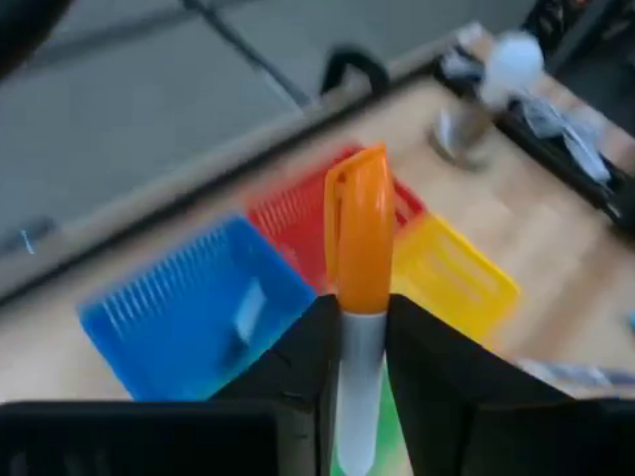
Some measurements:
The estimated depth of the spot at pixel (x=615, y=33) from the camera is 220 centimetres.
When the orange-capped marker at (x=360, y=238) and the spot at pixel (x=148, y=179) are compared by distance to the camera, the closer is the orange-capped marker at (x=360, y=238).
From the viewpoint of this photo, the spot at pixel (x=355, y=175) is 9 centimetres away.
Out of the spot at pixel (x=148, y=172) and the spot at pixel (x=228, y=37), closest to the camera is the spot at pixel (x=148, y=172).
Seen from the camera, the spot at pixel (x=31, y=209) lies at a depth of 137 centimetres.
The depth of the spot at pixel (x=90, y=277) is 39 centimetres.
